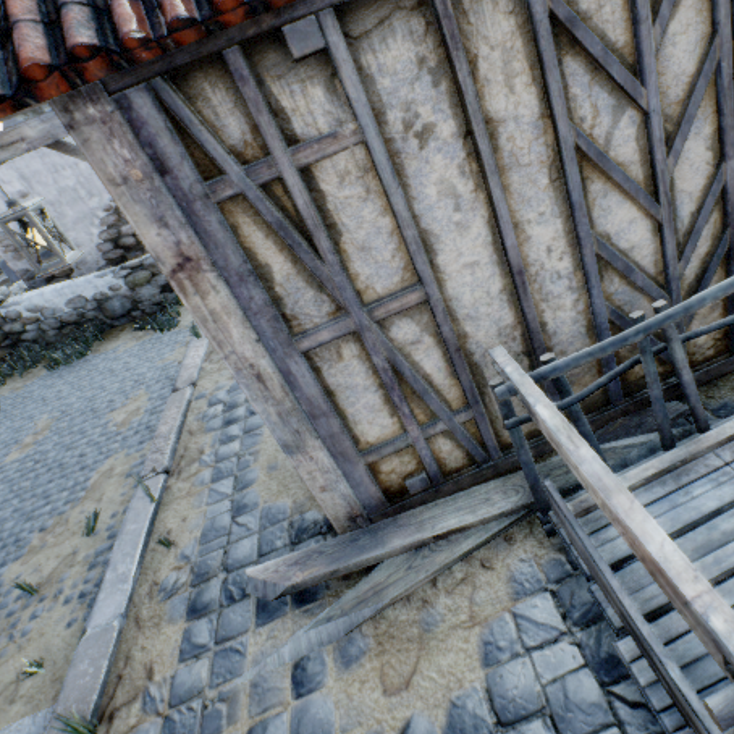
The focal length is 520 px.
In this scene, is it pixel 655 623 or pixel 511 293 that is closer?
pixel 655 623

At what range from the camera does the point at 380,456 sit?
328 cm

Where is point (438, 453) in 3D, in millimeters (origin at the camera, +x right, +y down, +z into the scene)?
(479, 537, 3359)

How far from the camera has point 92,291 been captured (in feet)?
29.3

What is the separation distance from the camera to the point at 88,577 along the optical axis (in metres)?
4.45

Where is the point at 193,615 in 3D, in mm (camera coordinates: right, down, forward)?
(-1096, 1582, 3714)

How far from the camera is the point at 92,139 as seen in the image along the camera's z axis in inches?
85.9

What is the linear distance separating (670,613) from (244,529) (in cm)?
288

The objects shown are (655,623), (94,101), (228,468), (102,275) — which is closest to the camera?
(94,101)

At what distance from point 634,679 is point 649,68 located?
2755 millimetres

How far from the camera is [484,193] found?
8.16 ft

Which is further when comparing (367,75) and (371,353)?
(371,353)

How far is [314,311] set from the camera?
8.95ft

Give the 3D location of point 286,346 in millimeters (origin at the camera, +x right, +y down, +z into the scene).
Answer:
(-403, -122, 2780)

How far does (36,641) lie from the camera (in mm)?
4152

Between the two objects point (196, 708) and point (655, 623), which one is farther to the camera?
point (196, 708)

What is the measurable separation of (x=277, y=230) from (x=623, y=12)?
6.23 ft

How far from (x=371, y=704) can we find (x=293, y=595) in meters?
0.88

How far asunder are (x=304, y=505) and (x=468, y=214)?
2.54 metres

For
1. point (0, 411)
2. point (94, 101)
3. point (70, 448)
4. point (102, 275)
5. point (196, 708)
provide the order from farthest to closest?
point (102, 275)
point (0, 411)
point (70, 448)
point (196, 708)
point (94, 101)

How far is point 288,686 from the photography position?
3048mm

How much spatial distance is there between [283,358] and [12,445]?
5.81 m

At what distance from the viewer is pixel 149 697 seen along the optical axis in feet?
11.1
